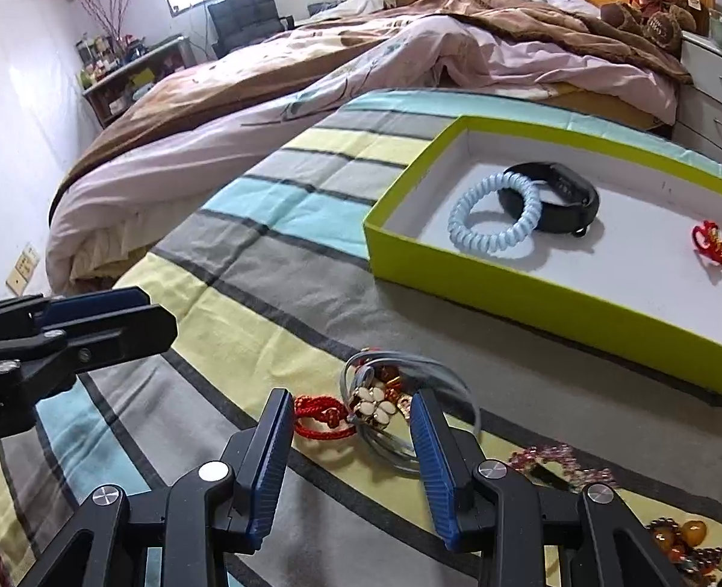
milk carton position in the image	No milk carton in this image.
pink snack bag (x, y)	Not in this picture.
box position in the image	581,325
the spot at 619,128 distance from lens	255 mm.
straight-line distance the spot at 197,302 to the spot at 319,244	82 mm.
